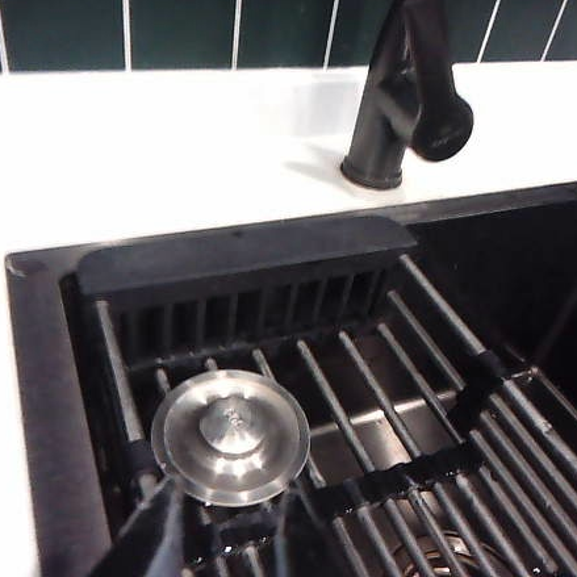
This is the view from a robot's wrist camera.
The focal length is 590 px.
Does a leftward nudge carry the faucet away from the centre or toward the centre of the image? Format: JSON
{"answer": "toward the centre"}

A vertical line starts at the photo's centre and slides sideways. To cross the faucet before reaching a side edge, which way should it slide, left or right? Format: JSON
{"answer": "right"}

